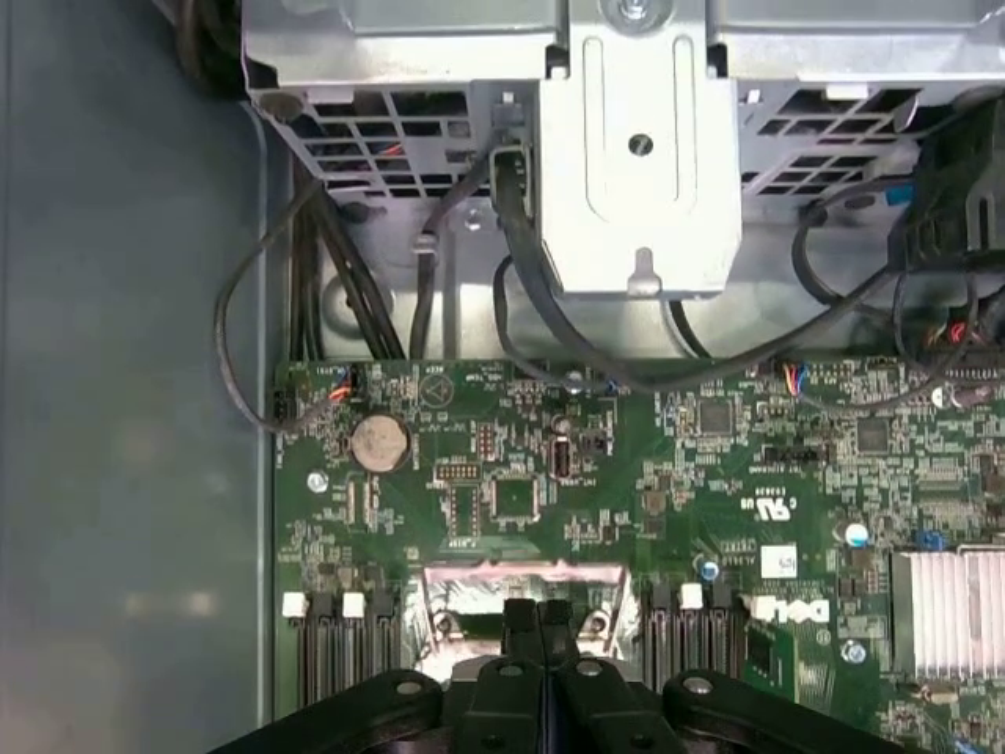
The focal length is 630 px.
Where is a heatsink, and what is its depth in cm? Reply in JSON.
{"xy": [947, 592], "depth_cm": 21.6}
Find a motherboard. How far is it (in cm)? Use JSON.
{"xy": [745, 533], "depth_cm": 22.6}
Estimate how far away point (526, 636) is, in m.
0.132
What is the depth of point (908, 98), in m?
0.162
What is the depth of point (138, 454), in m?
0.149
